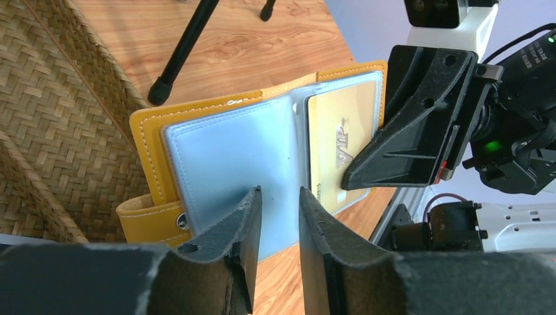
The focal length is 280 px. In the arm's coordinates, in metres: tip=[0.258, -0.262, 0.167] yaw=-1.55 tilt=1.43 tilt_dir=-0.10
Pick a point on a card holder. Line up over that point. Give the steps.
Card holder: at (238, 149)
Spot straight below the gripper: (279, 194)
Error right in the picture: about -0.032 m
Error up in the picture: about 0.012 m
Picture right, in the arm's axes = (cos(yaw), sin(yaw)) = (cos(-1.55), sin(-1.55)) = (0.021, -1.000)
Picture up, in the arm's axes = (-sin(yaw), cos(yaw)) = (1.000, 0.021)
Move = error right * picture right + error up * picture up = -0.032 * (0.021, -1.000) + 0.012 * (1.000, 0.021) = (0.011, 0.032) m
Goal = tip + move = (0.258, -0.262) + (0.011, 0.032) = (0.269, -0.230) m
Distance to move = sqrt(0.011^2 + 0.032^2) = 0.034 m
Lined up before moving (within 0.02 m)? 0.034 >= 0.02, so no
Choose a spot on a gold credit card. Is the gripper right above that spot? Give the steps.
Gold credit card: at (340, 109)
Spot straight below the gripper: (279, 194)
Error right in the picture: about 0.019 m
Error up in the picture: about 0.047 m
Picture right, in the arm's axes = (cos(yaw), sin(yaw)) = (cos(-1.55), sin(-1.55)) = (0.021, -1.000)
Picture up, in the arm's axes = (-sin(yaw), cos(yaw)) = (1.000, 0.021)
Move = error right * picture right + error up * picture up = 0.019 * (0.021, -1.000) + 0.047 * (1.000, 0.021) = (0.047, -0.018) m
Goal = tip + move = (0.258, -0.262) + (0.047, -0.018) = (0.305, -0.280) m
Distance to move = sqrt(0.047^2 + (-0.018)^2) = 0.050 m
Lined up (within 0.02 m)? 0.050 >= 0.02, so no
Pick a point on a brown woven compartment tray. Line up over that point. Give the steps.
Brown woven compartment tray: at (70, 98)
Spot straight below the gripper: (279, 194)
Error right in the picture: about -0.108 m
Error up in the picture: about 0.102 m
Picture right, in the arm's axes = (cos(yaw), sin(yaw)) = (cos(-1.55), sin(-1.55)) = (0.021, -1.000)
Picture up, in the arm's axes = (-sin(yaw), cos(yaw)) = (1.000, 0.021)
Move = error right * picture right + error up * picture up = -0.108 * (0.021, -1.000) + 0.102 * (1.000, 0.021) = (0.100, 0.110) m
Goal = tip + move = (0.258, -0.262) + (0.100, 0.110) = (0.358, -0.152) m
Distance to move = sqrt(0.100^2 + 0.110^2) = 0.149 m
Lined up before moving (within 0.02 m)? 0.149 >= 0.02, so no
